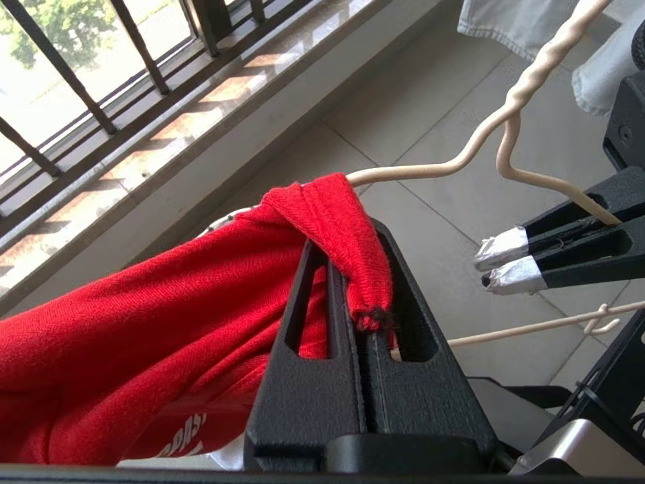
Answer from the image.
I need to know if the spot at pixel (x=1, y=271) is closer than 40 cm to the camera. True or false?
false
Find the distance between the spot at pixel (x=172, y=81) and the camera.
87.1 cm
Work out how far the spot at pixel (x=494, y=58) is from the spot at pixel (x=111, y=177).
110.7 cm
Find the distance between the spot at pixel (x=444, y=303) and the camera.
102.9 cm
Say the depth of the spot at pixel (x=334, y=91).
118.8 cm
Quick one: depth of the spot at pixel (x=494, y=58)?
130.1 cm
